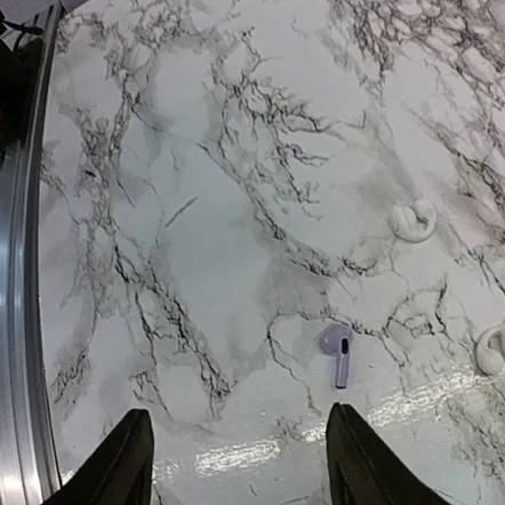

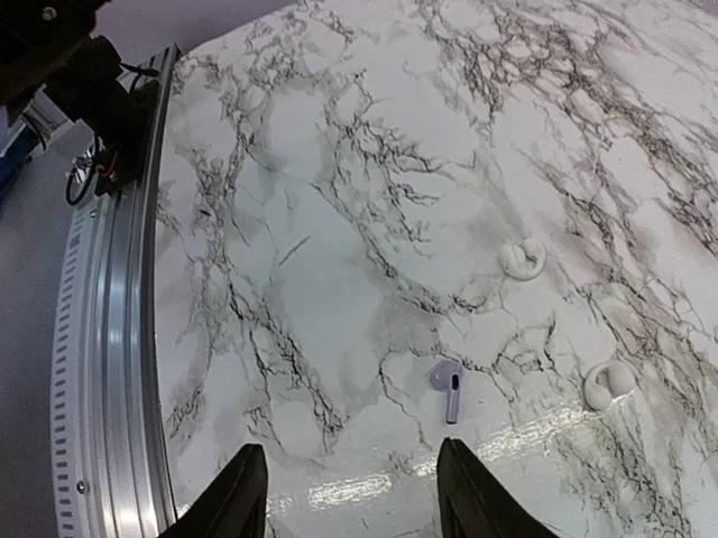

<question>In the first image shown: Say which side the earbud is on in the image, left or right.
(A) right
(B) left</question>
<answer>A</answer>
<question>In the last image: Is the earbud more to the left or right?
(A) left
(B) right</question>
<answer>B</answer>
